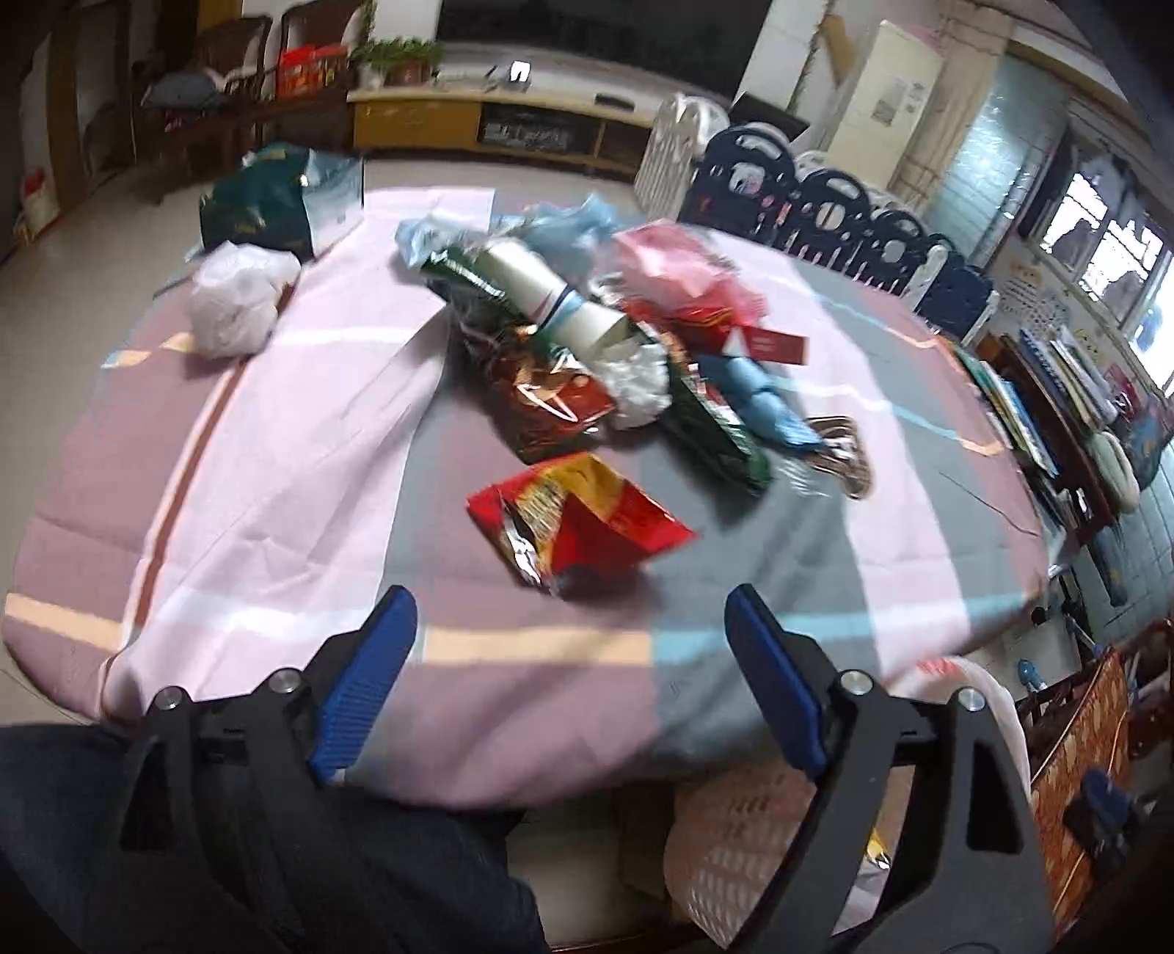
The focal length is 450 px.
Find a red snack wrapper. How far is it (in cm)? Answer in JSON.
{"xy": [580, 525], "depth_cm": 18.0}
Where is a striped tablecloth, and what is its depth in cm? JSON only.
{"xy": [309, 441], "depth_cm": 21.3}
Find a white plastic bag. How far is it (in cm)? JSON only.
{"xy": [235, 305], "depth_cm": 20.9}
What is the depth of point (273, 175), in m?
0.268
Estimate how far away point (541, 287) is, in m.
0.235
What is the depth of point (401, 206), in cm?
38.9
